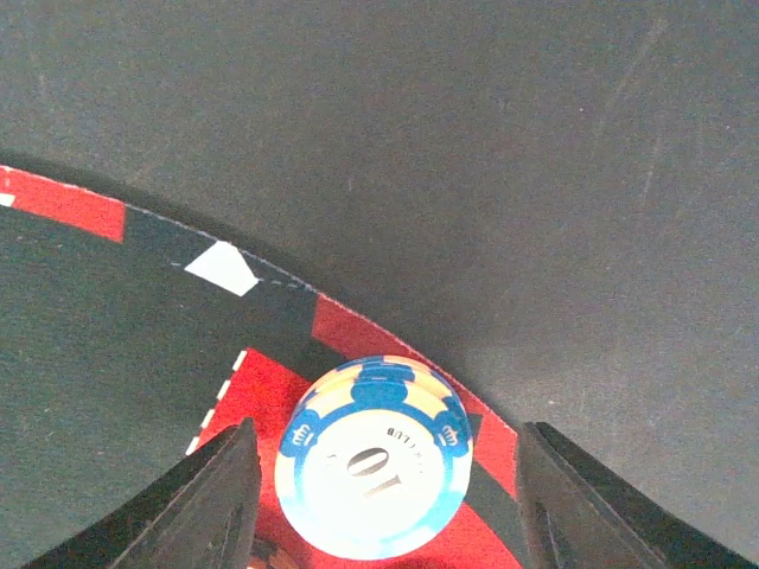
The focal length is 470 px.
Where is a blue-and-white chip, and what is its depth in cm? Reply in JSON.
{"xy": [372, 468], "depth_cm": 9.3}
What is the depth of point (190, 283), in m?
0.096
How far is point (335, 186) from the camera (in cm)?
9.7
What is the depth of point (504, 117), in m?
0.099
